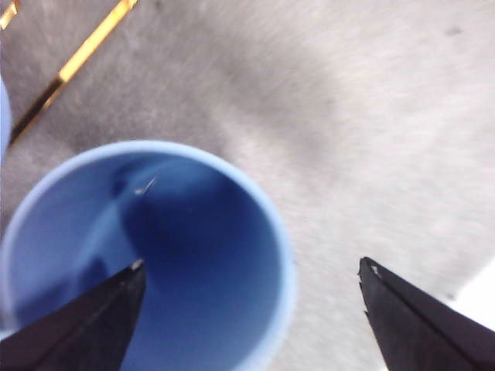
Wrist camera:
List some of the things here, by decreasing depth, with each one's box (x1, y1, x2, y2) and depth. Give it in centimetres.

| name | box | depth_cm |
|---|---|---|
| blue cup | [0, 141, 295, 371] | 19.4 |
| gold metal stick | [10, 0, 138, 145] | 19.0 |

